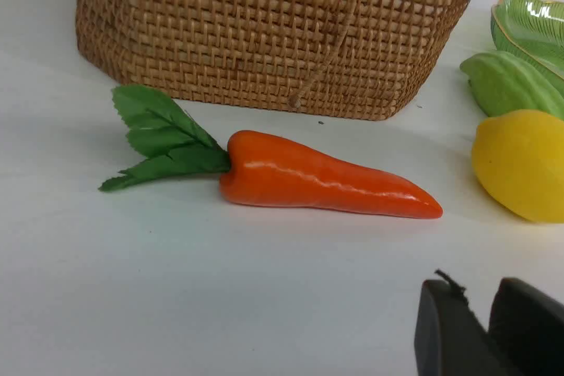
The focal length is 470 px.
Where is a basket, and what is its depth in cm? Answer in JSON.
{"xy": [330, 58], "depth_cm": 29.9}
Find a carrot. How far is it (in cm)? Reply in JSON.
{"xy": [279, 174], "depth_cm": 24.7}
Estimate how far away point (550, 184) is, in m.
0.290
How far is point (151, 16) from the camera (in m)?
0.265
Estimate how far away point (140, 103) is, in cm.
23.1
